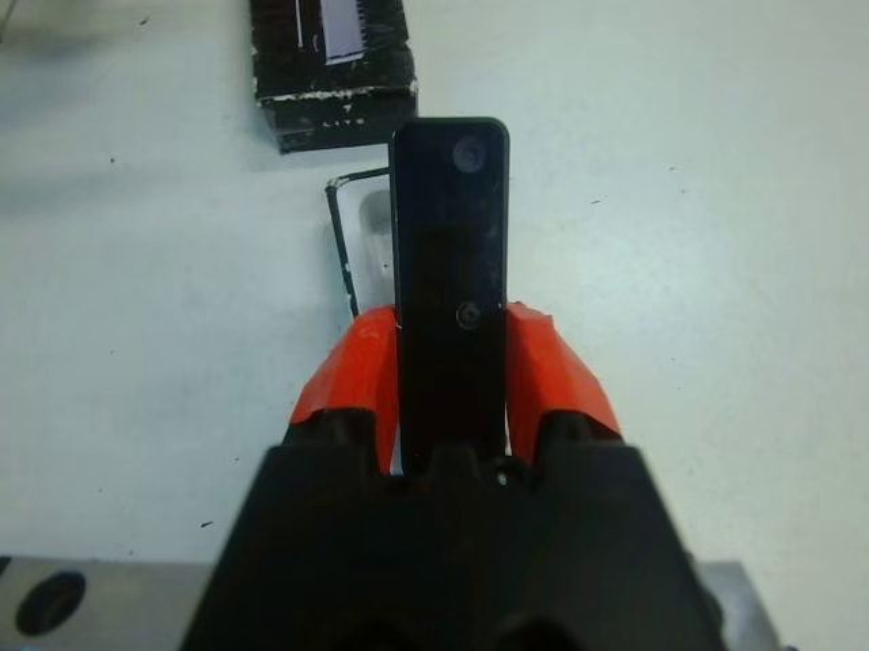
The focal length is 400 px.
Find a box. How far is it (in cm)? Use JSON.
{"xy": [333, 60], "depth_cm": 13.5}
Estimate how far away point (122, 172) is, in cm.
15.0
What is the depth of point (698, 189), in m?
0.162
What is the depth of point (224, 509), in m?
0.131
